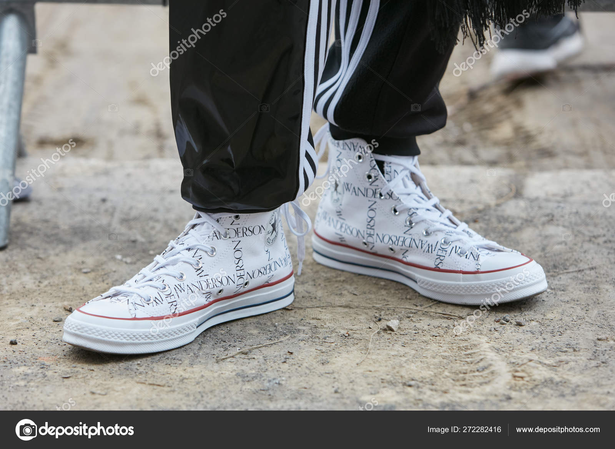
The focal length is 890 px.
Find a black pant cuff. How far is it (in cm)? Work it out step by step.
Position in the image: (381, 141)
Opposite edges: (329, 130), (420, 150)
Span in the image = sqrt((420 - 329)**2 + (150 - 130)**2) = 93 px
True span ~ 10.2 cm
Distance from the camera = focal length * true span / span in the image = 890 * 10.2 / 93 = 97.6 cm
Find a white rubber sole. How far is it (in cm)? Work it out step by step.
Position in the image: (437, 279)
Opposite edges: (313, 257), (546, 289)
Span in the image = sqrt((546 - 313)**2 + (289 - 257)**2) = 235 px
True span ~ 24.7 cm
Distance from the camera = focal length * true span / span in the image = 890 * 24.7 / 235 = 93.5 cm
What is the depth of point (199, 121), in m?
0.82
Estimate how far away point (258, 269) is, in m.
0.90
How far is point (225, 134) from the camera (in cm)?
81.5
